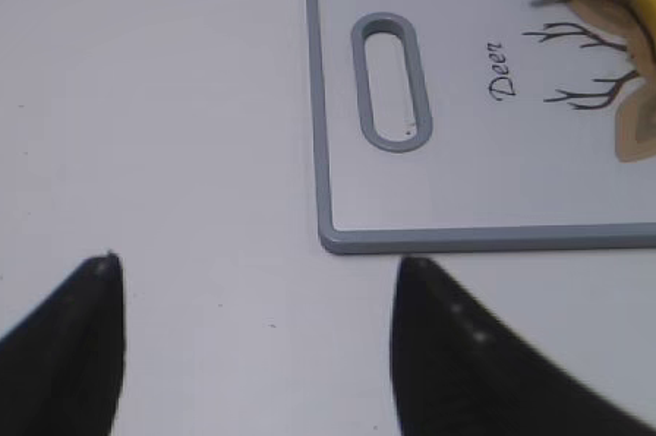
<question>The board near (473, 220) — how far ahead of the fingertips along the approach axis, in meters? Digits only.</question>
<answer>0.224</answer>
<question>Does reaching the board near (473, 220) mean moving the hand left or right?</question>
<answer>right</answer>
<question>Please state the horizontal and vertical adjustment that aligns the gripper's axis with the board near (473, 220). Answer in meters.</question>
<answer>right 0.114, down 0.104</answer>
